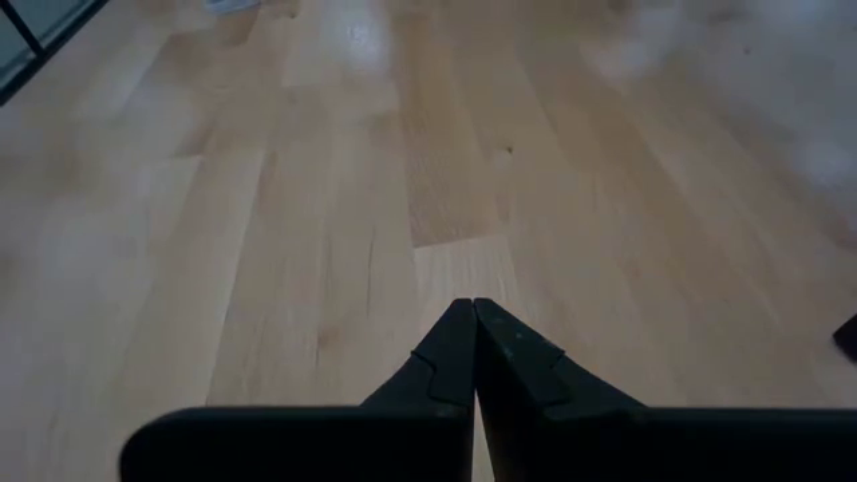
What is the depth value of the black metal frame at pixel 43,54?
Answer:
42.5 cm
